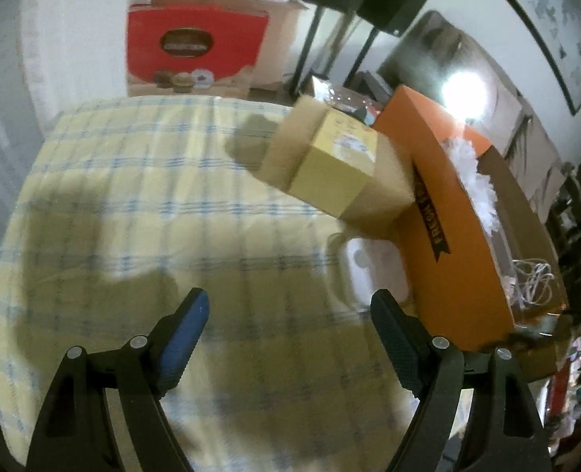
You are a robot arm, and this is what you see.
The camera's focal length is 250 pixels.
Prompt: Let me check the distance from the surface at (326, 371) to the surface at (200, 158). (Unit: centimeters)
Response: 19.8 centimeters

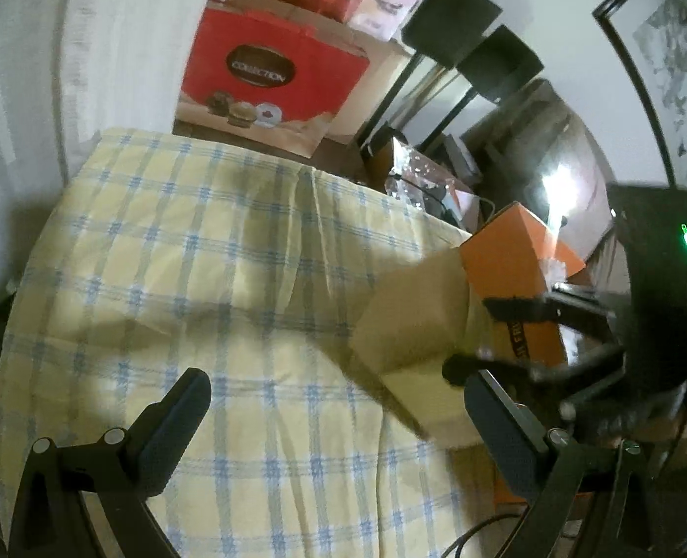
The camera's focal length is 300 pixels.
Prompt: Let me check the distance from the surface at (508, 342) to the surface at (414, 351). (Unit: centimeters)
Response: 14.4 centimeters

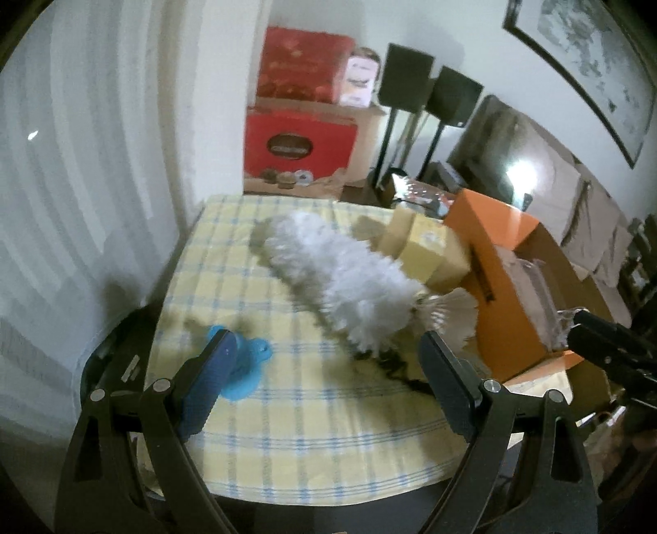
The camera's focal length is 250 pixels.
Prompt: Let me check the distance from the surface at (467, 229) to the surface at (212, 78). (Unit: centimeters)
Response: 43.9 centimeters

